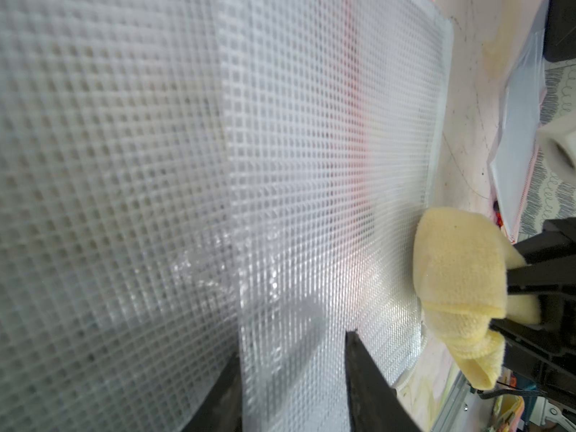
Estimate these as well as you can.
Query: Give the true size of the yellow cloth along its longest axis.
Result: 0.080 m.
Query: If I'm looking through this camera, how far away is the yellow cloth?
Result: 0.135 m.
